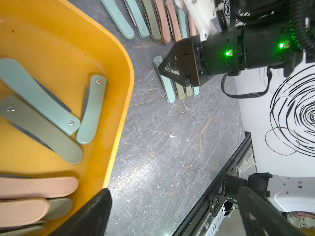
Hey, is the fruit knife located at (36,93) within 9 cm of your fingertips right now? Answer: No.
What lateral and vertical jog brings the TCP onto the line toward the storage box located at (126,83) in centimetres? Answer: 6.3 cm to the left; 4.4 cm up.
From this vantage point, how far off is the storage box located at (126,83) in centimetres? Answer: 18.2 cm.
